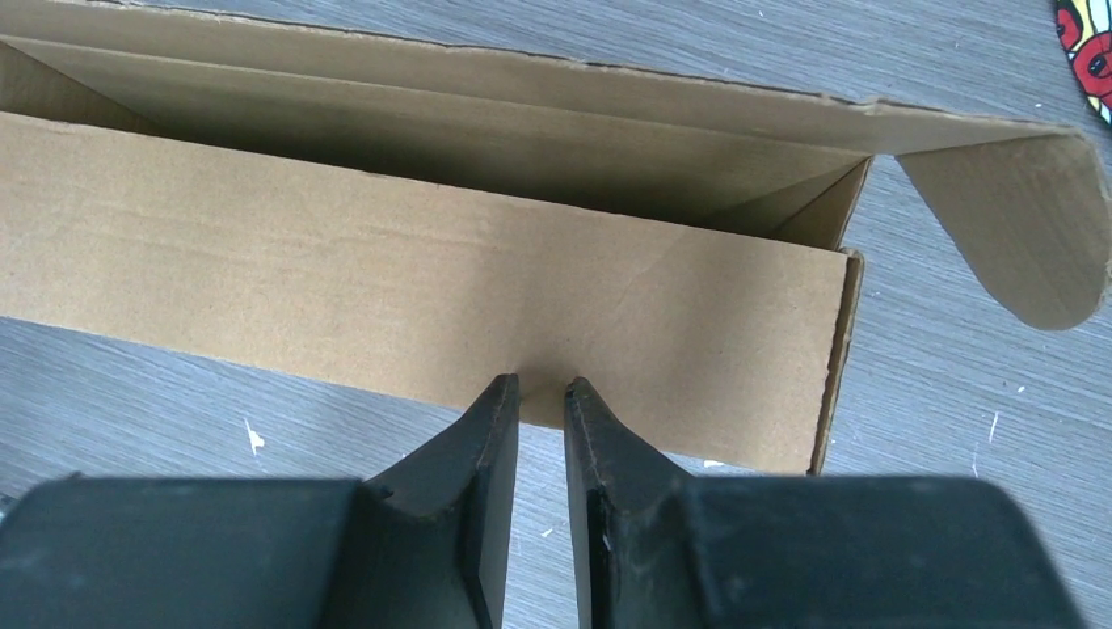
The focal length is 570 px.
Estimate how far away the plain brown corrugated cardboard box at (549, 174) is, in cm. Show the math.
Actual size ≈ 7.7 cm
Endpoints: (522, 375), (565, 61)
Size in the image = √((565 − 522)² + (375 − 61)²) = 317 px
Distance = focal length × actual size ÷ size in the image = 570 × 7.7 ÷ 317 = 13.8 cm
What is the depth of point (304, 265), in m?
0.154
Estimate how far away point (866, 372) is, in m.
0.317
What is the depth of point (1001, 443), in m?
0.312
